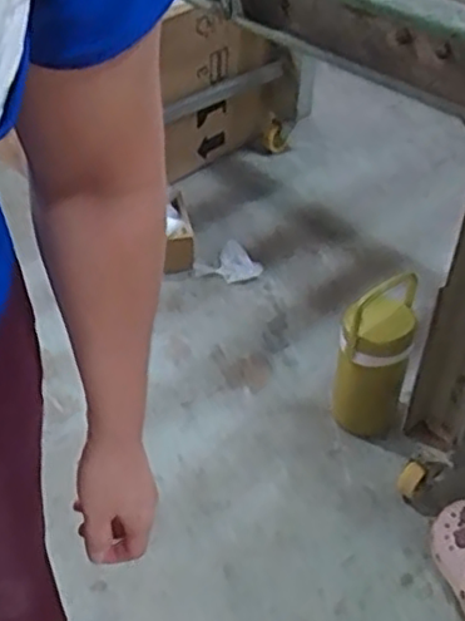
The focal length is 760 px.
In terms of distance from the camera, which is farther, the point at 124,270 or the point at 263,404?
the point at 263,404

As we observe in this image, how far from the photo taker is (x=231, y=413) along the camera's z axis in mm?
1404

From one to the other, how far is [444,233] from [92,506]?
146.0 cm

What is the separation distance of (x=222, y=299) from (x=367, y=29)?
2.449 feet

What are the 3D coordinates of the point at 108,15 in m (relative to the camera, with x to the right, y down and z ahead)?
(-0.043, -0.101, 0.274)

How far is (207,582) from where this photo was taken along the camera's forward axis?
116.1cm

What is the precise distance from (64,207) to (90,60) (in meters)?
0.138

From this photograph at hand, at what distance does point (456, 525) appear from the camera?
1.179 metres

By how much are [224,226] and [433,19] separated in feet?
3.058

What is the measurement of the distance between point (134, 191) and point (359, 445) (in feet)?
3.360

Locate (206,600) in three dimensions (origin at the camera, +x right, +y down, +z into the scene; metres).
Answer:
(-0.041, 0.453, 1.141)

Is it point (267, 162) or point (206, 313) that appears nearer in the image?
point (206, 313)

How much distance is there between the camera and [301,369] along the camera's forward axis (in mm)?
1484

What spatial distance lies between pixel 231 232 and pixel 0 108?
1544 millimetres

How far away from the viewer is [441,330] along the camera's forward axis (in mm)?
1159

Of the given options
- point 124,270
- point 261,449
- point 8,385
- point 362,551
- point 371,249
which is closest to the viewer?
point 124,270

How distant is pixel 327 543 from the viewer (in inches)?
48.08

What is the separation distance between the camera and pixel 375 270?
167.2cm

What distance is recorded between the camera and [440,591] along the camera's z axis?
3.733ft

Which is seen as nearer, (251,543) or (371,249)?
(251,543)

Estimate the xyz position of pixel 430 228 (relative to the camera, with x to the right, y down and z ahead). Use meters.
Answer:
(0.468, -0.188, 1.870)

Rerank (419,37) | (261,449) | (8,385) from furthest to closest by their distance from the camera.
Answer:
(261,449)
(419,37)
(8,385)

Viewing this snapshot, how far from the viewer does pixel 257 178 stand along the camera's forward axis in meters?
1.968
